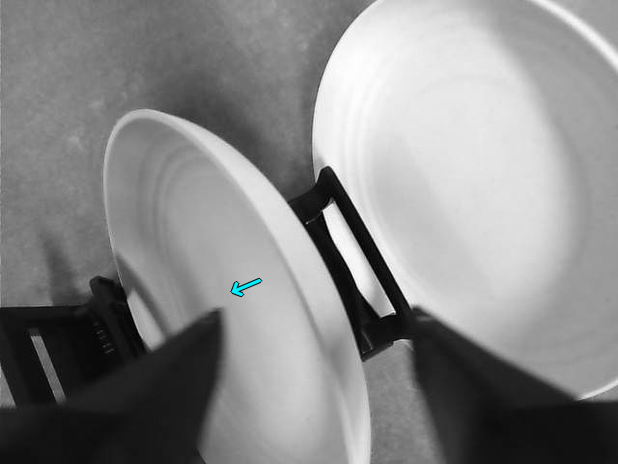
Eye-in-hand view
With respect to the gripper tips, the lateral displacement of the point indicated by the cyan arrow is 4.0 cm left.
